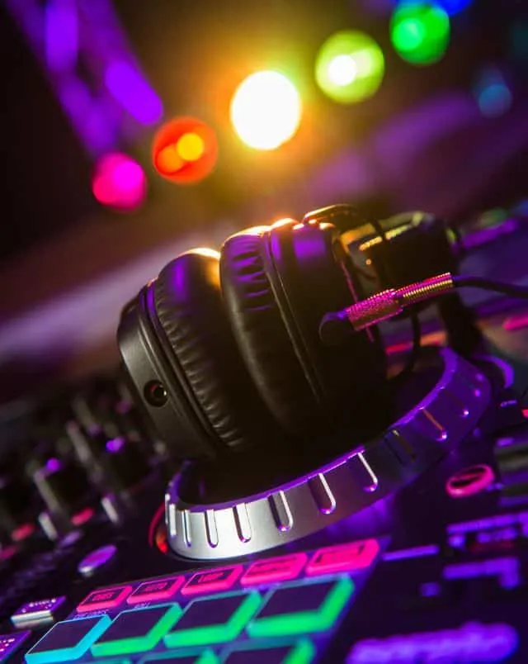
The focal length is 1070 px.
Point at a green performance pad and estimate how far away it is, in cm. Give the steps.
Location: (302, 608)
Edge pixels: (247, 628), (353, 589)
Size in the image = sqrt((353 - 247)**2 + (628 - 589)**2) = 113 px
Physical size ~ 3.8 cm
Distance from the camera = focal length * physical size / size in the image = 1070 * 3.8 / 113 = 36.0 cm
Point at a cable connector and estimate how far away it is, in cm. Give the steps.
Location: (382, 308)
Edge pixels: (319, 333), (451, 278)
Size in the image = sqrt((451 - 319)**2 + (333 - 278)**2) = 143 px
Physical size ~ 5.5 cm
Distance from the camera = focal length * physical size / size in the image = 1070 * 5.5 / 143 = 41.2 cm
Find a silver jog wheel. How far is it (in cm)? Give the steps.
Location: (333, 477)
Edge pixels: (177, 554), (489, 398)
Size in the image = sqrt((489 - 177)**2 + (554 - 398)**2) = 349 px
Physical size ~ 13.4 cm
Distance from the camera = focal length * physical size / size in the image = 1070 * 13.4 / 349 = 41.1 cm
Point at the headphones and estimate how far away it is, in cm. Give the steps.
Location: (252, 343)
Edge pixels: (135, 391), (363, 294)
Size in the image = sqrt((363 - 135)**2 + (391 - 294)**2) = 248 px
Physical size ~ 10.0 cm
Distance from the camera = focal length * physical size / size in the image = 1070 * 10.0 / 248 = 43.1 cm
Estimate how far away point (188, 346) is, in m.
0.437
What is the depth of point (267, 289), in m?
0.425
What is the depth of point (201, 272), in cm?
45.0
